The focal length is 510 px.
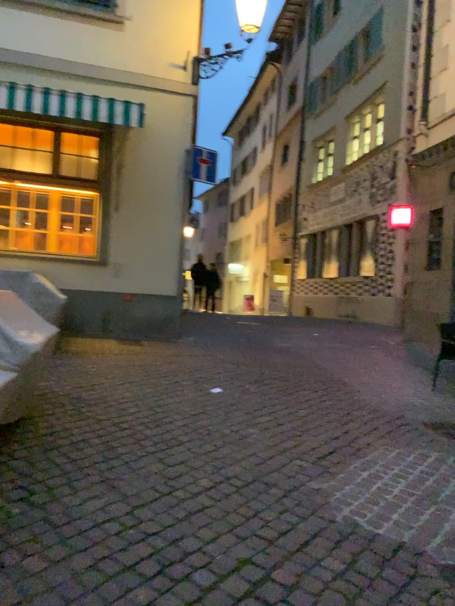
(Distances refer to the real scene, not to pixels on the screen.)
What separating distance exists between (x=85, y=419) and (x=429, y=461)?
2544 millimetres

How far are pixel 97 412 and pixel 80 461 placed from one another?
0.93 meters

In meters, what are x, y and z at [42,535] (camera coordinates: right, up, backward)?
(-0.82, -1.06, -2.25)

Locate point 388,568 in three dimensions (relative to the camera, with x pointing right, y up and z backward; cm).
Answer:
(73, -123, -229)

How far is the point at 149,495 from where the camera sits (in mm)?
2732

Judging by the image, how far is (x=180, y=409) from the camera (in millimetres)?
4266

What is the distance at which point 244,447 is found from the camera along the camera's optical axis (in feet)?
11.7

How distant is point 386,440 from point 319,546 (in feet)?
6.12

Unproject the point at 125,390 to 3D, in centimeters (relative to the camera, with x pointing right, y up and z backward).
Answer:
(-92, -86, -461)

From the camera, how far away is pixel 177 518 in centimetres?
253

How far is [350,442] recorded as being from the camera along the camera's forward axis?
3.91 m

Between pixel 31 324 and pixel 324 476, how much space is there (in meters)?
2.20

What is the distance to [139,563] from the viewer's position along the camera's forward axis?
213cm

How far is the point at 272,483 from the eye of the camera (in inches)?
120

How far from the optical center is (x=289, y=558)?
2.28 meters

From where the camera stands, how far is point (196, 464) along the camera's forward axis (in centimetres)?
320
